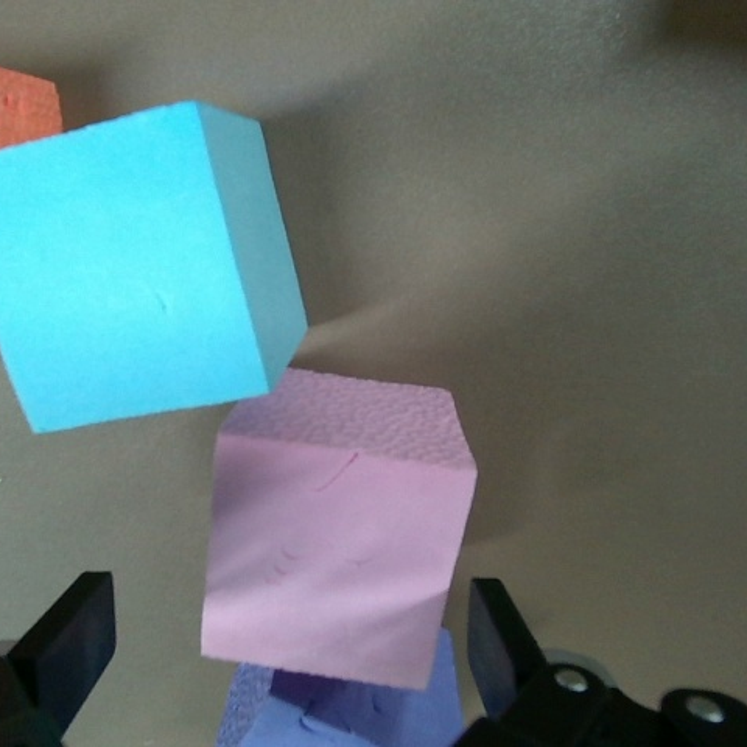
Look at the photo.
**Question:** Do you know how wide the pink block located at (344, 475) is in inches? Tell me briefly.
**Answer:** Somewhere near 2.3in.

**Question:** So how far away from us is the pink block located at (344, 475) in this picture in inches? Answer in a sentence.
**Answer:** It's about 5.5in away.

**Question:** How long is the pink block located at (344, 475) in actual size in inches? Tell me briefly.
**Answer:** close to 3.2in

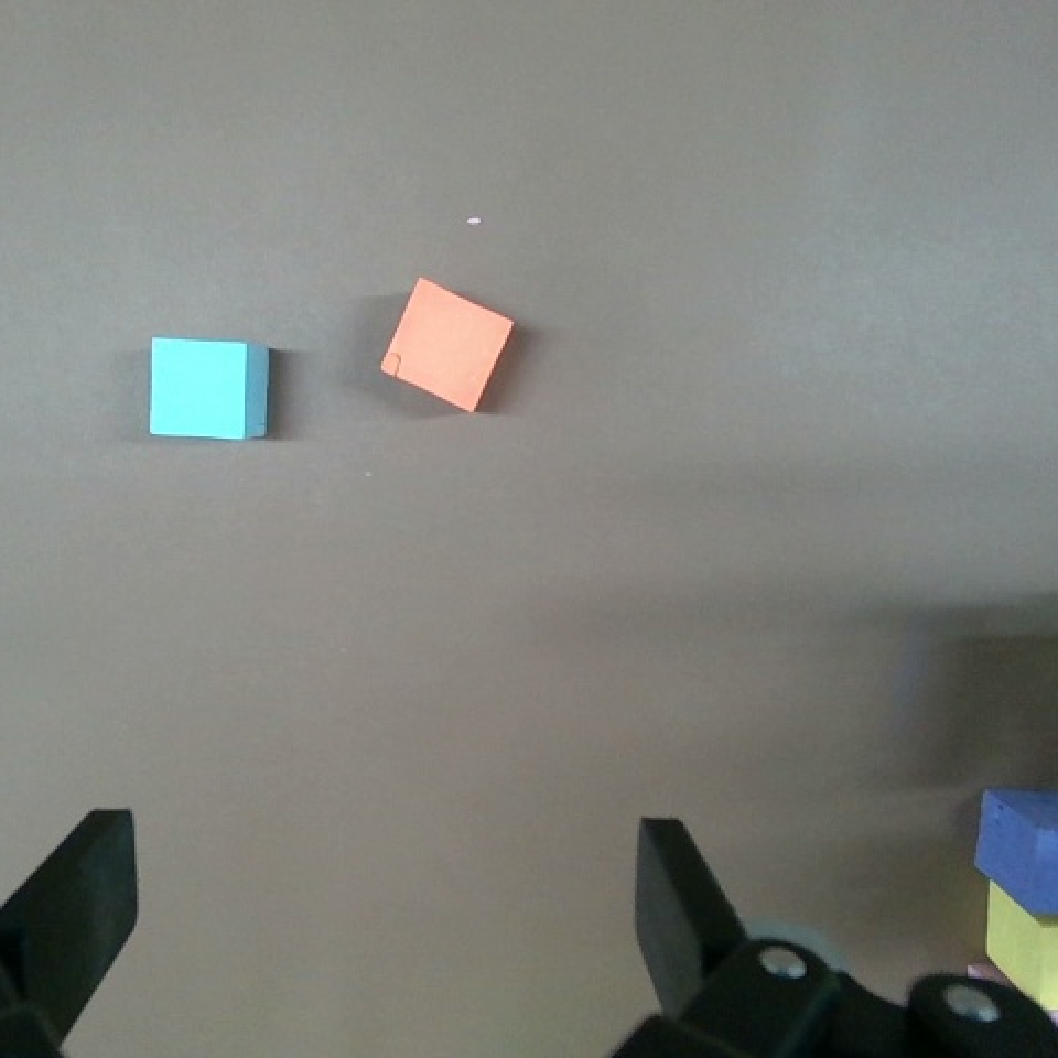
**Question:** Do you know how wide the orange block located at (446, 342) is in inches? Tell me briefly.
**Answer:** Somewhere near 2.4in.

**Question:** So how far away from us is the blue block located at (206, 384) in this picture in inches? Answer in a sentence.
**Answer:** It's about 20.5in away.

